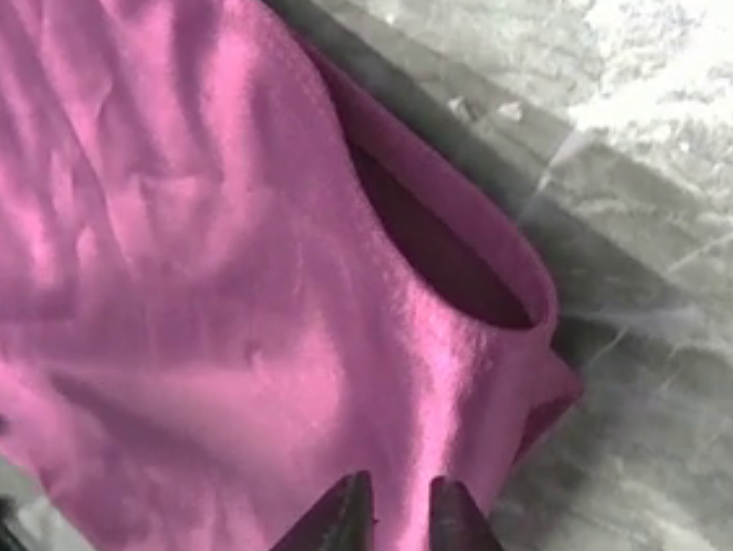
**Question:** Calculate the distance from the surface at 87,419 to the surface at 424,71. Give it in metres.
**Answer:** ~0.214 m.

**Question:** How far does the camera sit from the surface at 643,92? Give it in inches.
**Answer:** ~5.6 in.

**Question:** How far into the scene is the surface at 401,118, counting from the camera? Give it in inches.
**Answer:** ~7.1 in.

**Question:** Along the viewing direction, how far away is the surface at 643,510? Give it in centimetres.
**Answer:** ~17.4 cm.

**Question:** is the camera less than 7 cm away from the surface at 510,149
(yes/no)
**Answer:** No.

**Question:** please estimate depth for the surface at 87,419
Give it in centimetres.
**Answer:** ~34.2 cm.

